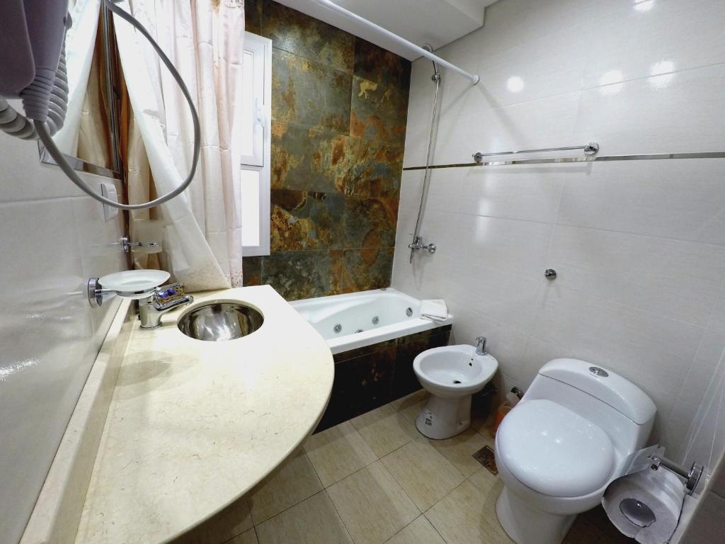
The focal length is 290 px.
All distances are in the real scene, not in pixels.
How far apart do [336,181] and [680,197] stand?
1859 mm

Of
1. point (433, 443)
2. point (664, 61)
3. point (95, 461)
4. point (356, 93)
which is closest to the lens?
point (95, 461)

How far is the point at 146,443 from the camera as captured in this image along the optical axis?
0.56m

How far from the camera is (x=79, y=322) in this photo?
59 centimetres

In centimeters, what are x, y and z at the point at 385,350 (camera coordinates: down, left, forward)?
(49, -14, 178)

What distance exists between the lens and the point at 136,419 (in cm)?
61

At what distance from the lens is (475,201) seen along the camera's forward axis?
6.22ft

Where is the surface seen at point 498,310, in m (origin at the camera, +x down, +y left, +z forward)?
(0.25, -0.86, 1.82)

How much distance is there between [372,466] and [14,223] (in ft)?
5.33

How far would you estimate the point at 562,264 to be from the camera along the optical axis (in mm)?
1503

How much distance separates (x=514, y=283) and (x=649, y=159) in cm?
81

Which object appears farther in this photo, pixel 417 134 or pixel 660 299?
pixel 417 134

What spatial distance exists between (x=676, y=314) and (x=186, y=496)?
68.6 inches

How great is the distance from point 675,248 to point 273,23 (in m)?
2.40

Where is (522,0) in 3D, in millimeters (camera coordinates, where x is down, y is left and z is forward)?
(-1504, -885, 1584)

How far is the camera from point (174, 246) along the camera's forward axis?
1.37 meters

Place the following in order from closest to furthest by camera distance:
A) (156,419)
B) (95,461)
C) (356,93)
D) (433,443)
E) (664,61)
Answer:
1. (95,461)
2. (156,419)
3. (664,61)
4. (433,443)
5. (356,93)

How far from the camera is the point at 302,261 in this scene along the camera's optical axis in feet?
7.29

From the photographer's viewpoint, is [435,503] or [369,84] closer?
[435,503]

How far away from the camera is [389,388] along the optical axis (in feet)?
6.23

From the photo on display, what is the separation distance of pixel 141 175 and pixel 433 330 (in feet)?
6.07

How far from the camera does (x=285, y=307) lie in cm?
125
